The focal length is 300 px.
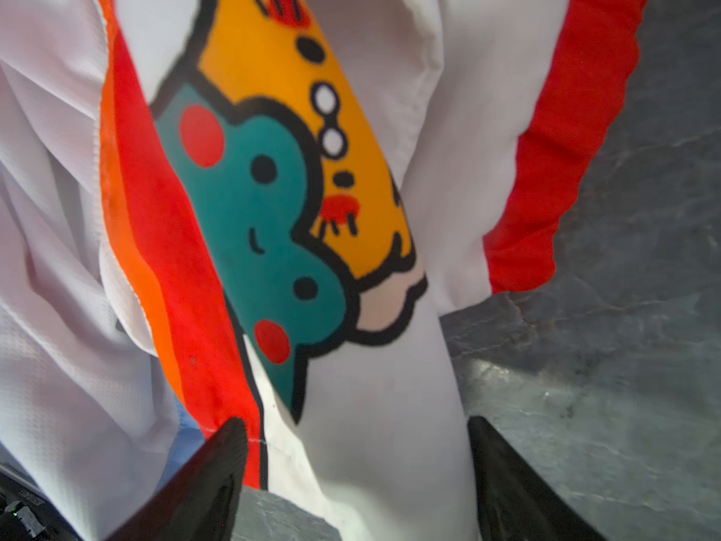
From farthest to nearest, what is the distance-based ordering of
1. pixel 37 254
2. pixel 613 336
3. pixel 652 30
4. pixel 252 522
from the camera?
1. pixel 252 522
2. pixel 37 254
3. pixel 613 336
4. pixel 652 30

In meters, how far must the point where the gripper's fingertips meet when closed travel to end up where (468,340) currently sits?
0.054

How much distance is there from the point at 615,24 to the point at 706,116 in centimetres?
3.2

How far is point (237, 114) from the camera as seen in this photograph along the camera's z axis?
59 mm

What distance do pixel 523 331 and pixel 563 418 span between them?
34 millimetres

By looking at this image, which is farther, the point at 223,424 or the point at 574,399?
the point at 574,399

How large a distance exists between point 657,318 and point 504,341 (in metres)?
0.043

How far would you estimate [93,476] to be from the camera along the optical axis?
144 millimetres

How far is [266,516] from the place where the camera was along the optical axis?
0.196 metres

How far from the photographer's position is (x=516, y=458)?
0.076m

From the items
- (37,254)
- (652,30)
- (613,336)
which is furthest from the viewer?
(37,254)

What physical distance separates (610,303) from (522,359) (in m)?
0.032

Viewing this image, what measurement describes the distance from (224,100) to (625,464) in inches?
6.35

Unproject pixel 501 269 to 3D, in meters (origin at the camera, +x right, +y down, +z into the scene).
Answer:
(0.045, 0.000, 0.097)

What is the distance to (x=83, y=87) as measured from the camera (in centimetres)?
12.2

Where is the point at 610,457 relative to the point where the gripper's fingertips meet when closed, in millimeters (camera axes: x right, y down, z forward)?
(91, 14, 15)

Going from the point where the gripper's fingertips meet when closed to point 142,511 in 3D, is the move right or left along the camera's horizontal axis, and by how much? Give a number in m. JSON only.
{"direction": "left", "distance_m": 0.040}

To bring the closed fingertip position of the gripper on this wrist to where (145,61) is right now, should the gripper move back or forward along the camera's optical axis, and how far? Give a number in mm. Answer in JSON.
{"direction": "back", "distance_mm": 37}

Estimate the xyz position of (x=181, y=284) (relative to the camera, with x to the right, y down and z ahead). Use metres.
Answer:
(-0.064, 0.005, 0.107)

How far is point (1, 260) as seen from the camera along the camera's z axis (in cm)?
13.6

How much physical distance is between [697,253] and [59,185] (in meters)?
0.246

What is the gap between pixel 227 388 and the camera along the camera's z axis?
0.118m

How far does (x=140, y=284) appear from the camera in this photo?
0.113 metres

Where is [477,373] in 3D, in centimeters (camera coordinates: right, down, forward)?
(4.5, 3.7, 11.9)

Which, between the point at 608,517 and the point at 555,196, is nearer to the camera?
the point at 555,196

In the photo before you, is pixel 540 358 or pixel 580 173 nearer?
pixel 580 173

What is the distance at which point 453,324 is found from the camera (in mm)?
117
